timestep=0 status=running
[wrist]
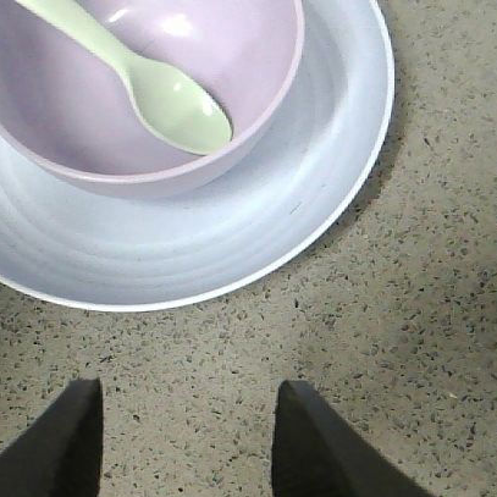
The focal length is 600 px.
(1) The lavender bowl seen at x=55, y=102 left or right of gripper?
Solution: left
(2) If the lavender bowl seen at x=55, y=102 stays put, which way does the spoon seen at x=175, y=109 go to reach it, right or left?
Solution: left
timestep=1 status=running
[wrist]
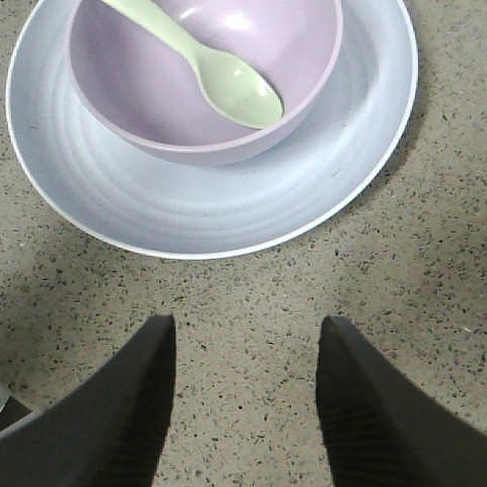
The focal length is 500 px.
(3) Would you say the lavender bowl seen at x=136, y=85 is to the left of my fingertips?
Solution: yes
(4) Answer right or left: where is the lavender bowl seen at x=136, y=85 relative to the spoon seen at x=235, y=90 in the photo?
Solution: left
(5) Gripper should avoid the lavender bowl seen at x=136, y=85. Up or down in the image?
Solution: down
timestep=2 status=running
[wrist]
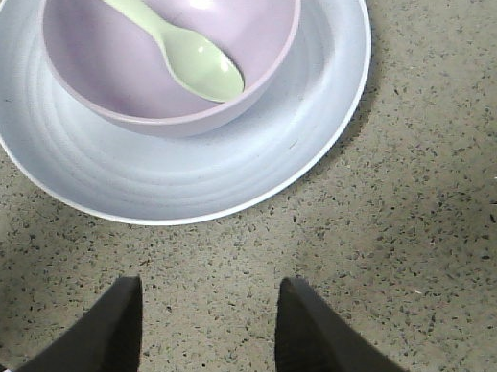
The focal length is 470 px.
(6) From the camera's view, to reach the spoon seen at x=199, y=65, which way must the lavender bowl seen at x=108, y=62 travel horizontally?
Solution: right
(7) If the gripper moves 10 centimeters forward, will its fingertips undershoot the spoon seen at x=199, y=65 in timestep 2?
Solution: yes
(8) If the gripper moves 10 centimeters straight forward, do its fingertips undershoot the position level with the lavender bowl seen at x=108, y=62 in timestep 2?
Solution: yes
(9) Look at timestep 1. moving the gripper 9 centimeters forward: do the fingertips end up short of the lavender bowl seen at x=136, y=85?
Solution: yes
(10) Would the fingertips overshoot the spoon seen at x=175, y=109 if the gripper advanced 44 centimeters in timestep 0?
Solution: yes
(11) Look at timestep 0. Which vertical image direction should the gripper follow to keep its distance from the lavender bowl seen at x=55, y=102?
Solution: down
